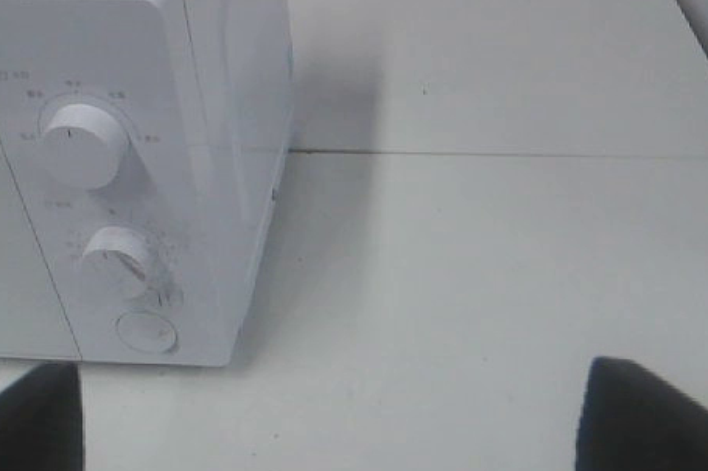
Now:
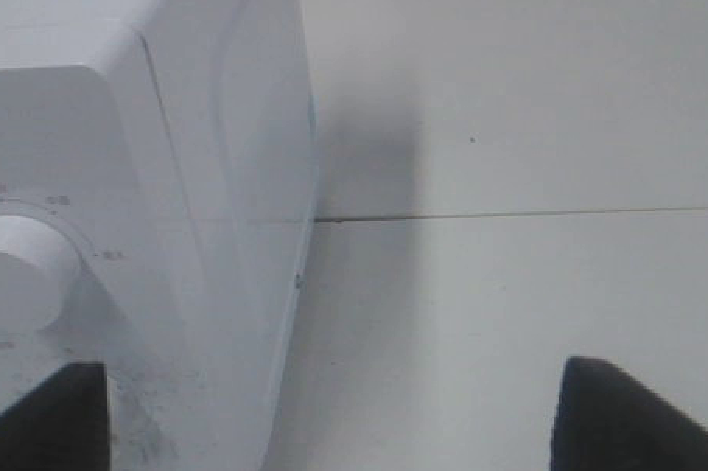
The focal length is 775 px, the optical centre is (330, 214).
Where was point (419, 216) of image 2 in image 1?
[375, 152]
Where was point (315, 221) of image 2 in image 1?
[289, 151]
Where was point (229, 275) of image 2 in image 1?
[227, 170]
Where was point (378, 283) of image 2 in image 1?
[339, 201]
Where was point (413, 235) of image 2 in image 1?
[369, 166]
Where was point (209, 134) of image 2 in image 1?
[218, 60]
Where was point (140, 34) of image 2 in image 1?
out of view
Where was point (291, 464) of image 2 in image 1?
[264, 327]
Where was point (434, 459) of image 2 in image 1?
[375, 327]
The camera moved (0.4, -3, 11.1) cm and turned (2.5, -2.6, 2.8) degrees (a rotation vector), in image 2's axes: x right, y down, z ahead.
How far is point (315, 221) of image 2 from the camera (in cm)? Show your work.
In image 1: (289, 151)
Lens distortion: small
Without the rotation = (289, 151) rotated by (-2.5, 2.6, -2.8) degrees = (322, 186)
Parallax in y = 186 − 221 = -35 px
Pixels from centre = 186 − 214 = -28 px
Depth = (focal length × move down − pixels from centre × move ahead) / parallax = (775 × (-3) − (-28) × 11.1) / (-35) = (-2325 − (-310.8)) / (-35) = -2014.2 / (-35) = 57.5 cm
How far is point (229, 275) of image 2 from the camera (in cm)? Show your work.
In image 1: (227, 170)
Lens distortion: small
Without the rotation = (227, 170) rotated by (-2.5, 2.6, -2.8) degrees = (262, 208)
Parallax in y = 208 − 275 = -67 px
Pixels from centre = 208 − 214 = -6 px
Depth = (focal length × move down − pixels from centre × move ahead) / parallax = (775 × (-3) − (-6) × 11.1) / (-67) = (-2325 − (-66.6)) / (-67) = -2258.4 / (-67) = 33.7 cm
